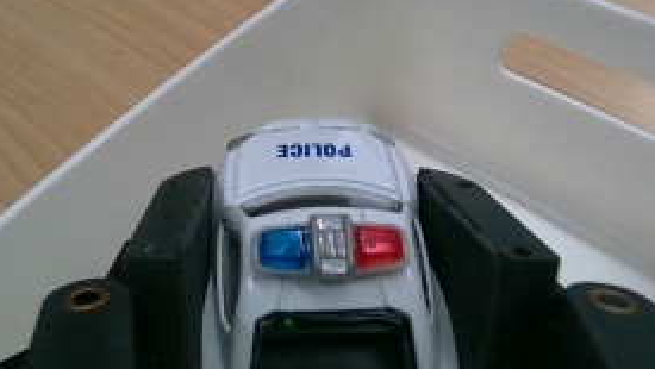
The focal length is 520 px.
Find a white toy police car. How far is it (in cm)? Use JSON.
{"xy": [329, 353], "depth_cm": 7.8}
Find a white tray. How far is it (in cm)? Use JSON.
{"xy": [370, 48], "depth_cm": 23.4}
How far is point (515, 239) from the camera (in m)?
0.077
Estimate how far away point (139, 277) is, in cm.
7.3
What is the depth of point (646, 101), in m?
0.272
